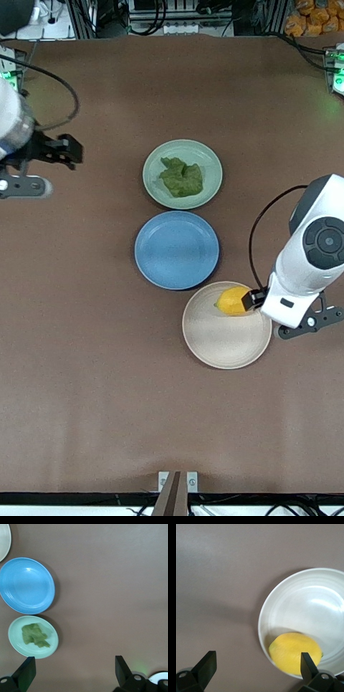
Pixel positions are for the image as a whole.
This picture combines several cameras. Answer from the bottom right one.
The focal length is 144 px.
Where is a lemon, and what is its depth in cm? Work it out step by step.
Pixel: (294, 652)
Opposite edges: (275, 664), (314, 640)
Size in pixels = sqrt((314 - 275)**2 + (664 - 640)**2) = 46 px
Real size ~ 7.4 cm
Depth = focal length * real size / size in pixels = 144 * 7.4 / 46 = 23.2 cm
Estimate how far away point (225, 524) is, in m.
0.236
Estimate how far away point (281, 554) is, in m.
0.245
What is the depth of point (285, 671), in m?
0.229
